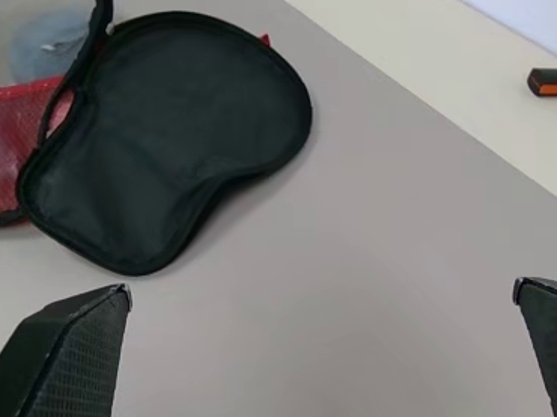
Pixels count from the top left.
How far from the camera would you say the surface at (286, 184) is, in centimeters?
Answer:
45 cm
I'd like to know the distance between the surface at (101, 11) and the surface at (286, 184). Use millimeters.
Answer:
196 mm
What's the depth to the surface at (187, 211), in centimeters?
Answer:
39 cm
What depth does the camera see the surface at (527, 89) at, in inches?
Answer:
23 in
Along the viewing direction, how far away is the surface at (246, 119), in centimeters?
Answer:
46 cm
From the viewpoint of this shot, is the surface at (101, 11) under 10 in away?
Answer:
no
